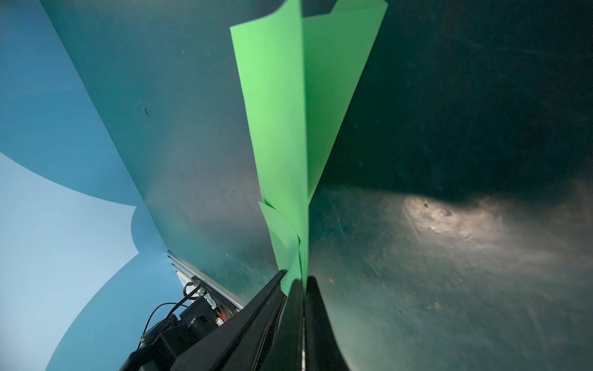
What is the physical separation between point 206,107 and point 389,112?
161 millimetres

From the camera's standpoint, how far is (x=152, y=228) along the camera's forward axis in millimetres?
643

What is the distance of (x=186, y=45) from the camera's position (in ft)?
0.576

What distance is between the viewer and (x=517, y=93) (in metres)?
0.069

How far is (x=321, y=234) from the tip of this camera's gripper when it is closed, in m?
0.068

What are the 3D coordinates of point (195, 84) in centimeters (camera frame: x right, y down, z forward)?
(-9.3, -7.6, 19.0)

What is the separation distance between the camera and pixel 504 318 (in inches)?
3.87

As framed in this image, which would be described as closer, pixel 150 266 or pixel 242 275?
pixel 242 275

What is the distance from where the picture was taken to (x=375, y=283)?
14.2 centimetres

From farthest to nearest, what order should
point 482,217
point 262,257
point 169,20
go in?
point 262,257 → point 169,20 → point 482,217

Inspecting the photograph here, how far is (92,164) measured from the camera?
54.7 cm

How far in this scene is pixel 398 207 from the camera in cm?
11.1

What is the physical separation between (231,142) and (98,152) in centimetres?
59.7

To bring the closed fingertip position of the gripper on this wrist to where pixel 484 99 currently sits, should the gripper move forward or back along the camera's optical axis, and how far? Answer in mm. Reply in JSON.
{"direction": "back", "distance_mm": 20}

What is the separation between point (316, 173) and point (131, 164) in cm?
56.2

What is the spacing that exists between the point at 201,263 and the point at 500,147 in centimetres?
48.6

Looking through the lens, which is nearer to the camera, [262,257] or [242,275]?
[262,257]

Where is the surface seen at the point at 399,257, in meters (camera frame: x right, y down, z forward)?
(0.060, 0.047, 0.122)

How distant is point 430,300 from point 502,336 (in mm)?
30

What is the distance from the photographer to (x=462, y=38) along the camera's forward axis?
0.237 ft

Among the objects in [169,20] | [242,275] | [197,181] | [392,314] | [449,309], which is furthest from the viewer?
[242,275]

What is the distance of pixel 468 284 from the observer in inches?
4.04

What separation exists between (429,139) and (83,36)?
0.553 m

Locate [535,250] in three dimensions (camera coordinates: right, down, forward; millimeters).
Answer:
(94, 29, 81)

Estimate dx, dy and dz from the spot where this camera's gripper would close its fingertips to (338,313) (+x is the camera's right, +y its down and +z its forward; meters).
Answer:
(0.037, 0.066, 0.089)

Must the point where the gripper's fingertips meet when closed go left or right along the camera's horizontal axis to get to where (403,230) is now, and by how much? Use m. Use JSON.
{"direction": "right", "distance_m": 0.060}

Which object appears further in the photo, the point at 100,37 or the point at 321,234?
the point at 100,37
